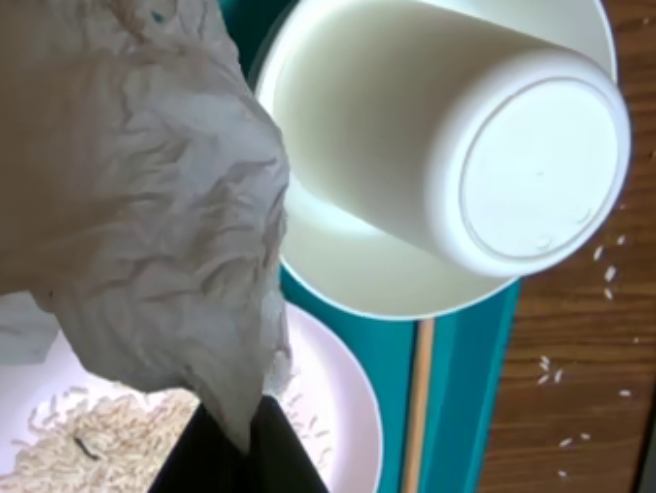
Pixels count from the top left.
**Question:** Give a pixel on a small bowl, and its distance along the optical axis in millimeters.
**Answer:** (356, 264), 190 mm

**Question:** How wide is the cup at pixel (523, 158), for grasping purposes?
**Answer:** That'd be about 57 mm.

